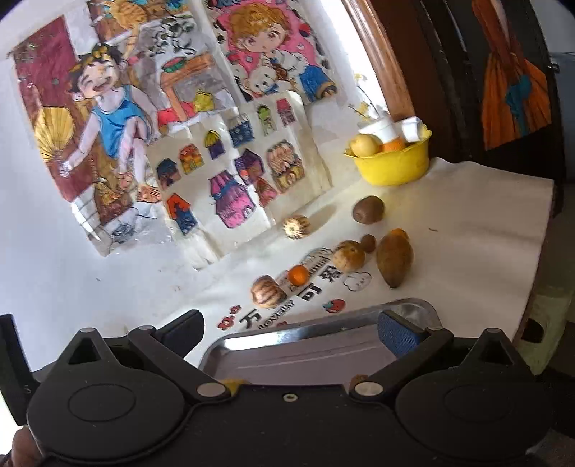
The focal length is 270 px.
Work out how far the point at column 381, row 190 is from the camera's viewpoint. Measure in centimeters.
Approximately 57.9 cm.
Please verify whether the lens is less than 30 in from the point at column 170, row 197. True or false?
True
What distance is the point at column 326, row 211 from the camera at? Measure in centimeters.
Depth: 60.2 cm.
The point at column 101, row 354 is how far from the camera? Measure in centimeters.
6.1 cm, roughly.
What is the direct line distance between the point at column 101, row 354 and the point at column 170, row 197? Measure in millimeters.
That's roughly 441 mm.
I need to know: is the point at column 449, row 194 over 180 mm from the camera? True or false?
True
